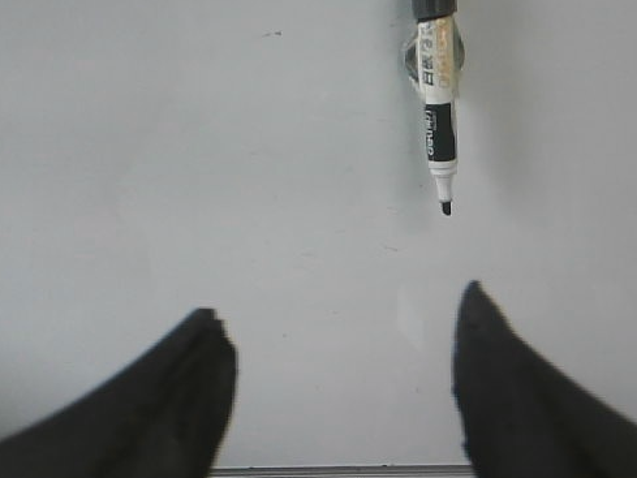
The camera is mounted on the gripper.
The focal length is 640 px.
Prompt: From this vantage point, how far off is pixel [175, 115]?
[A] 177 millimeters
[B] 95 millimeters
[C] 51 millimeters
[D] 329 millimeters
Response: D

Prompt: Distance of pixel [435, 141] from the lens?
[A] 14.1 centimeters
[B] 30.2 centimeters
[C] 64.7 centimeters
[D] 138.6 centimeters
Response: B

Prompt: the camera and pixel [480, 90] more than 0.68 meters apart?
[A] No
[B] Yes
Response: A

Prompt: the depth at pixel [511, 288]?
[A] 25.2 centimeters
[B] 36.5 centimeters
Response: B

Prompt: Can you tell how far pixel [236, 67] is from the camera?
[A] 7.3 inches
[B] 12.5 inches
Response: B

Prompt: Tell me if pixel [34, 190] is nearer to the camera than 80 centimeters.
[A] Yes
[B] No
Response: A

